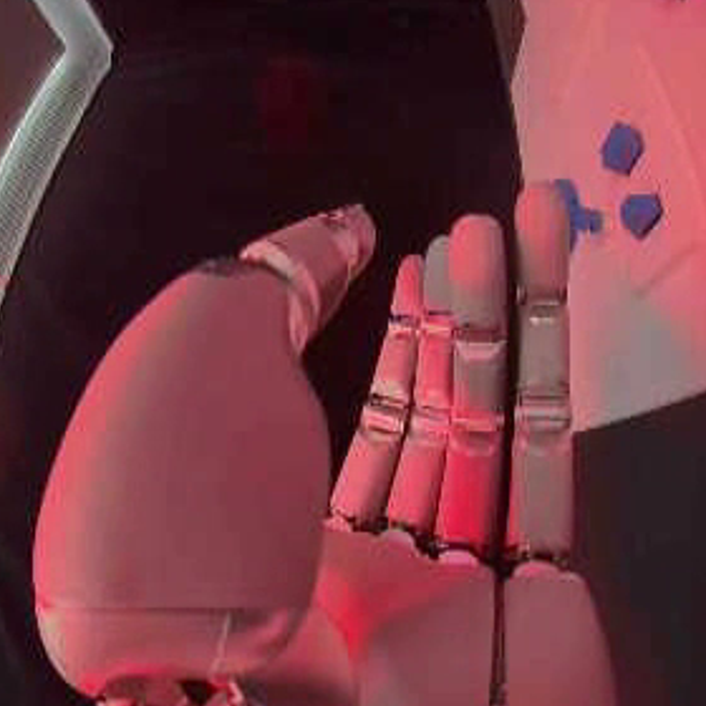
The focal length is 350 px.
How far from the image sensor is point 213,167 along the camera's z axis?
85.6 centimetres

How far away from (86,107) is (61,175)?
0.353 m

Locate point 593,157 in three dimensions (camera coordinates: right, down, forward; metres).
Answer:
(0.188, -0.114, 0.205)

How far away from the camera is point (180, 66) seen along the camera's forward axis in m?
1.013

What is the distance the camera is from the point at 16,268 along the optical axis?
998mm

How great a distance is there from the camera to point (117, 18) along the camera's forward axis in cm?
107.4

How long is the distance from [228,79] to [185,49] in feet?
1.261

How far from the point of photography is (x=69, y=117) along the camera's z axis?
108.6 cm

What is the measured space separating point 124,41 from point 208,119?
1.076 m

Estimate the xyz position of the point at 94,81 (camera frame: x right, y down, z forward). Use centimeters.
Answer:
(-128.8, -110.7, 115.3)

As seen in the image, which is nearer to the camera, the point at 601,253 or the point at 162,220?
the point at 601,253

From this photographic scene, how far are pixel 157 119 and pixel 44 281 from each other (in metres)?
0.682

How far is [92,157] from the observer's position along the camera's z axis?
1026mm

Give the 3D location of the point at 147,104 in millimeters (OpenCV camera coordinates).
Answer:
(-788, -781, 1010)

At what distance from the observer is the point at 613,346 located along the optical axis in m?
0.189

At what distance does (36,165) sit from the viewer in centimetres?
99.8

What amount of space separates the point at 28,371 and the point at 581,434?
59.28 inches

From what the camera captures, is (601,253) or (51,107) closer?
(601,253)

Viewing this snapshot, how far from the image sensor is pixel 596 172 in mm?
203

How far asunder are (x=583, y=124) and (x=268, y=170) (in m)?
0.760
